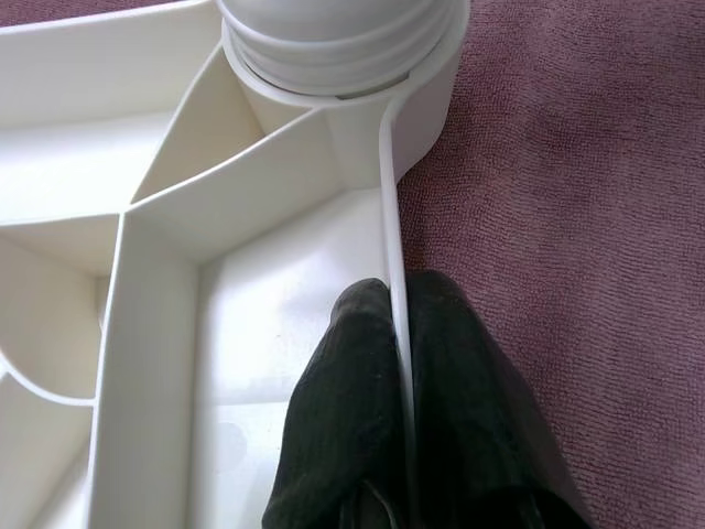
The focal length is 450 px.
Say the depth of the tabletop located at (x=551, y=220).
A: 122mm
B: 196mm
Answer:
A
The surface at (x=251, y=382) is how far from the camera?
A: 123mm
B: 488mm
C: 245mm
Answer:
A
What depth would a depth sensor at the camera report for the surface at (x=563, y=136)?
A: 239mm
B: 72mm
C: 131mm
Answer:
C
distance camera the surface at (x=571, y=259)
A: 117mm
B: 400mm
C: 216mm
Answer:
A
